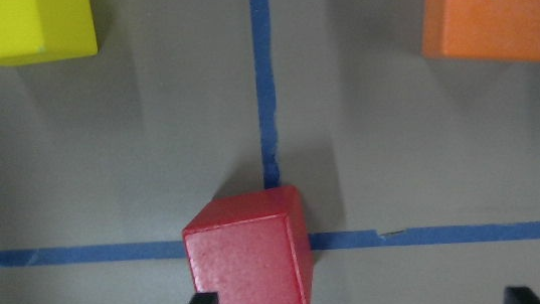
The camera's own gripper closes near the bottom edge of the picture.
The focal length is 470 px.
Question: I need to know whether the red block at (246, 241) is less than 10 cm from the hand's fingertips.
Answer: Yes

